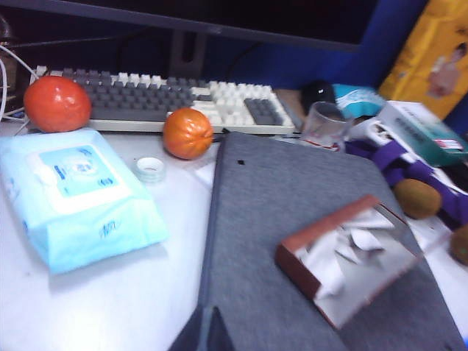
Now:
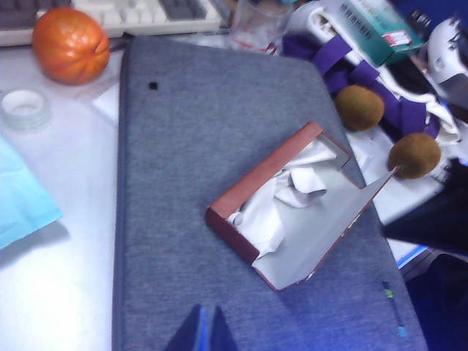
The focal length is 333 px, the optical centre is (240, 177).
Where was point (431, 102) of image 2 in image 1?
out of view
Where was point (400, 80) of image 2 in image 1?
[456, 180]
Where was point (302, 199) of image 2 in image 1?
[362, 257]
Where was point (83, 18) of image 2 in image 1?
[199, 115]
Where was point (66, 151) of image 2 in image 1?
[173, 201]
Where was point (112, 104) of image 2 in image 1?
[209, 175]
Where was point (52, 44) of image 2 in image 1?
[177, 128]
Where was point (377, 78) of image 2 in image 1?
[432, 174]
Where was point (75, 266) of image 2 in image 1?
[169, 278]
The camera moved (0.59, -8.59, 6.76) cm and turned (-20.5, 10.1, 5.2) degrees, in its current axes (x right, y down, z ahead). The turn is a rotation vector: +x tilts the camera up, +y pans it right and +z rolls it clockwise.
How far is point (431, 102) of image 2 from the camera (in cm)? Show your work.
Same point in image 1: out of view, so can't triangulate
Estimated depth: about 51.5 cm
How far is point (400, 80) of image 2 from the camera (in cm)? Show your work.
Same point in image 1: (456, 180)
Lens distortion: small
Corrected for the turn = (456, 180) rotated by (20.5, -10.1, -5.2) degrees = (386, 44)
Shift in y = 44 - 80 = -36 px
Pixels from centre = 44 - 177 = -133 px
Depth = (focal length * move down - pixels from centre * move ahead) / shift = (333 * (-8.59) - (-133) * 6.76) / (-36) = (-2860.47 - (-899.08)) / (-36) = -1961.39 / (-36) = 54.5 cm
